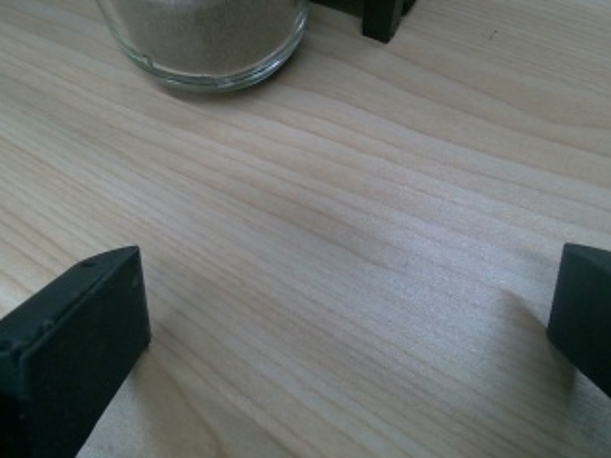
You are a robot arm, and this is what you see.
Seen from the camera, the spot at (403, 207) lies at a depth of 11.1 centimetres.
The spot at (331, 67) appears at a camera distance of 13.5 centimetres.
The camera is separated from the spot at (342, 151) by 12.0 centimetres.
